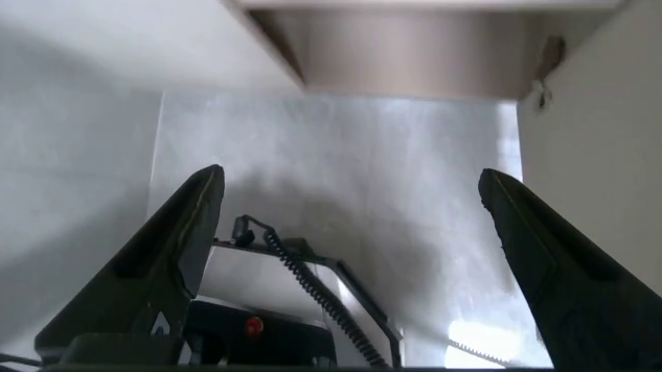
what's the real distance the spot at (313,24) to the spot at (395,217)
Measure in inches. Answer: Straight line: 16.4 in.
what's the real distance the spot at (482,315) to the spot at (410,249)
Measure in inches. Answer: Straight line: 7.4 in.
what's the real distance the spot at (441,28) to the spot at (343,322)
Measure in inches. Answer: Straight line: 20.1 in.
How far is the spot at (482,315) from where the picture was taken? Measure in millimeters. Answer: Roughly 673 mm from the viewpoint.
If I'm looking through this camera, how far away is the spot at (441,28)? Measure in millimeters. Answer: Looks like 586 mm.
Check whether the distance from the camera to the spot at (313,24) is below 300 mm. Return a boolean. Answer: False
